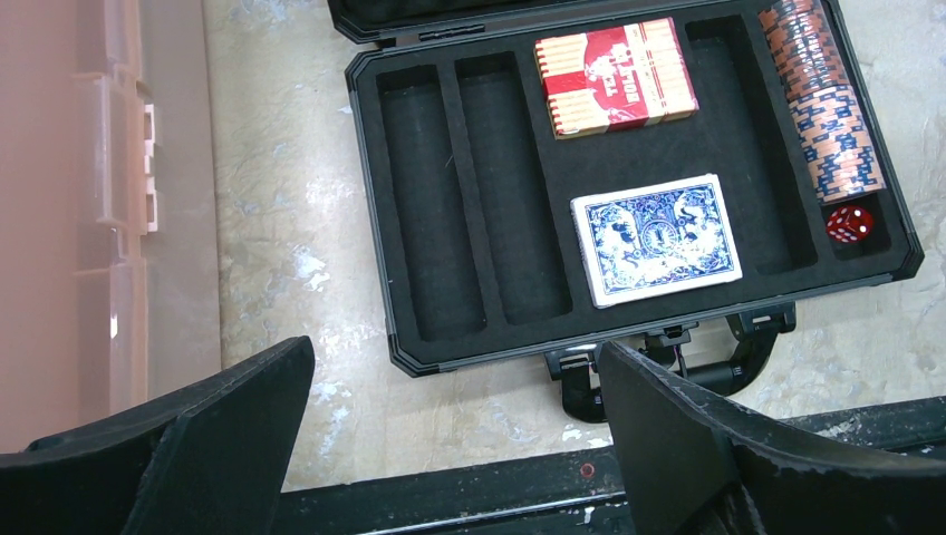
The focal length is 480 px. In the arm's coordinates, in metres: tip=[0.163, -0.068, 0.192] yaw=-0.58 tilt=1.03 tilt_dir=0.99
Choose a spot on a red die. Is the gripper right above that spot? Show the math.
Red die: at (852, 222)
Where the gripper would land: (464, 354)
Offset right in the picture ≈ 0.247 m
Offset up in the picture ≈ 0.084 m
Picture right, in the arm's axes = (cos(yaw), sin(yaw)) = (cos(-0.58), sin(-0.58)) = (0.836, -0.548)
Picture up, in the arm's axes = (-sin(yaw), cos(yaw)) = (0.548, 0.836)
Move = offset right × picture right + offset up × picture up = 0.247 × (0.836, -0.548) + 0.084 × (0.548, 0.836) = (0.253, -0.065) m
Goal = tip + move = (0.163, -0.068) + (0.253, -0.065) = (0.416, -0.133) m
Distance to move = √(0.253² + (-0.065)²) = 0.261 m
Lined up (within 0.02 m)? 0.261 ≥ 0.02, so no
